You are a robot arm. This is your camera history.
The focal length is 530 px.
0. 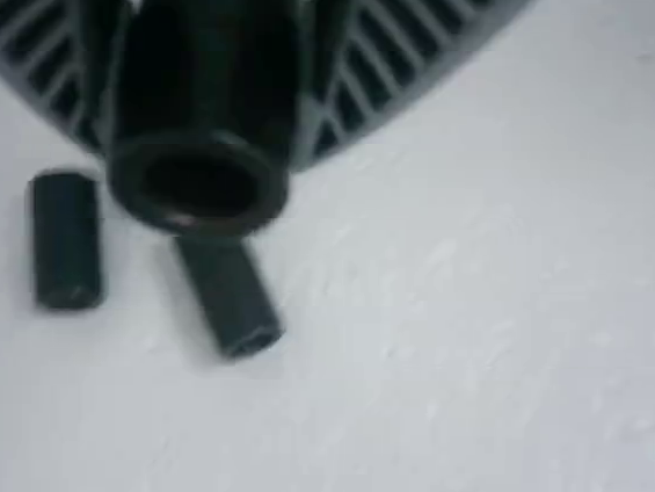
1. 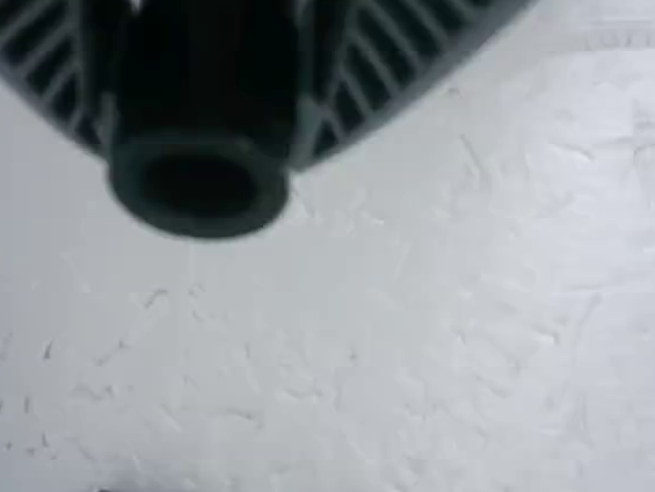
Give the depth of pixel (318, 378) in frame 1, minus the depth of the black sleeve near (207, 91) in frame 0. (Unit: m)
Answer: 0.176 m.
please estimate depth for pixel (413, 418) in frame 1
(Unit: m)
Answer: 0.250 m.
